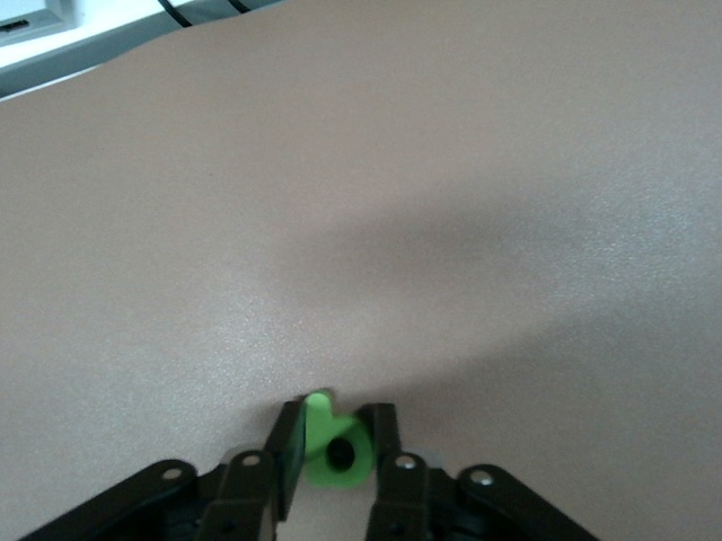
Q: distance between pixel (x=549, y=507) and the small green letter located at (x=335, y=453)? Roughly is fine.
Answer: Roughly 78 mm.
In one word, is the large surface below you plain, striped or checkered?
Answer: Plain
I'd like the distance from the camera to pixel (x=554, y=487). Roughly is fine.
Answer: Roughly 156 mm.
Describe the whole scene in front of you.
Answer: My two black gripper fingers are at the bottom of the view, with a small green piece shaped like a letter b between their tips. Beyond them is a mostly empty beige surface with soft shadows and a slight sheen. Past its wavy edge, in the top left corner, are a bright area, part of a pale device and some dark cables.
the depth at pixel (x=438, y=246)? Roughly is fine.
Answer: Roughly 166 mm.
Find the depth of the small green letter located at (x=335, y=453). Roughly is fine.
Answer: Roughly 156 mm.
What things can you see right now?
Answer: I can see a green letter-like piece with a round hole, my black gripper fingers, a beige surface, and part of a pale device and dark cables in the top left corner.
